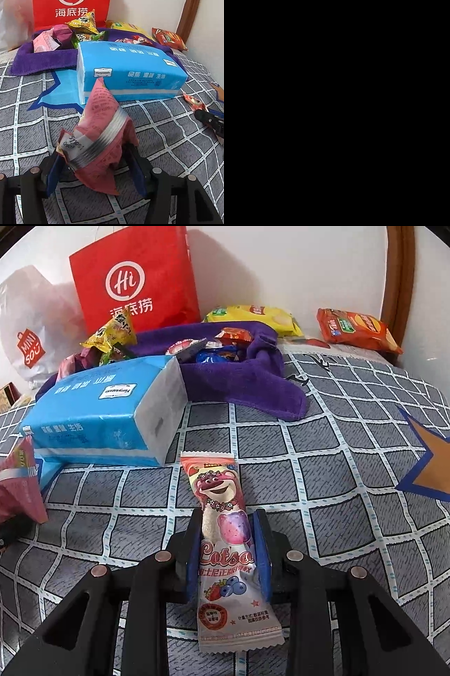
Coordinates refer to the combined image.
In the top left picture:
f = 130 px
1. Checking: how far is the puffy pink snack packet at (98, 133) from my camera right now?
0.078 m.
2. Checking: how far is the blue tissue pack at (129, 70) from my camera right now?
0.131 m.
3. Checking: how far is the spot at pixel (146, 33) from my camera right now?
0.419 m.
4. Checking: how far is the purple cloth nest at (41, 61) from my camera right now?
0.165 m.
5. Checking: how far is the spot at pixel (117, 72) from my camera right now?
0.127 m.
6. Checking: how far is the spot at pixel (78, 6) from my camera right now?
0.257 m.
